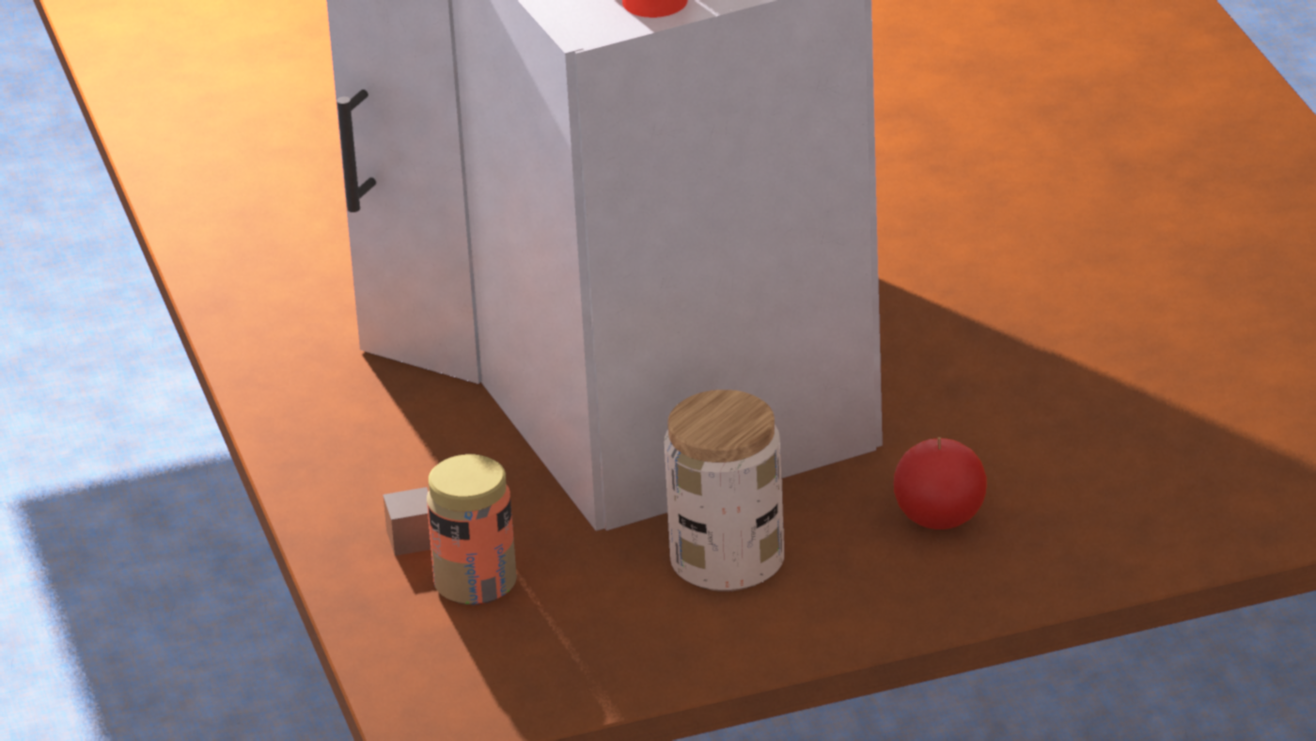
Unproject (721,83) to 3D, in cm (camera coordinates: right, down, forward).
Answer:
(4.8, -21.9, 367.5)

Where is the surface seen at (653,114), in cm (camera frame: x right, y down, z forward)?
(-0.3, -19.5, 366.3)

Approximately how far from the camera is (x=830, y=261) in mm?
3807

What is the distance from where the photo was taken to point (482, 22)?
3.770m

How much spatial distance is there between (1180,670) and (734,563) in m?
1.343

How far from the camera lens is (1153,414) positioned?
395.0 cm

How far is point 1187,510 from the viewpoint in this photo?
383.6 centimetres

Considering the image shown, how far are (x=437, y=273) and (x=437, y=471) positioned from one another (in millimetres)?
290

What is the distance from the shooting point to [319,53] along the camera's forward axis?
4.509 m

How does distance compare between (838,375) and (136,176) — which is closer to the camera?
(838,375)

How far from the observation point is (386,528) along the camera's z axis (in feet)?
12.653

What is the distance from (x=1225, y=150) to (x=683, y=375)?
2.347 ft

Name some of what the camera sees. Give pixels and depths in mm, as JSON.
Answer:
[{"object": "jar", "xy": [724, 490], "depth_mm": 3713}]

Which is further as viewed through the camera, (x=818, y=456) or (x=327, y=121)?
(x=327, y=121)

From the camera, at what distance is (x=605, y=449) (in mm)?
3807

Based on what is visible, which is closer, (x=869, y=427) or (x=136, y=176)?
(x=869, y=427)

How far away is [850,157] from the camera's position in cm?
376.3

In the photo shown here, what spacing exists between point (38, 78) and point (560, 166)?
255.2cm
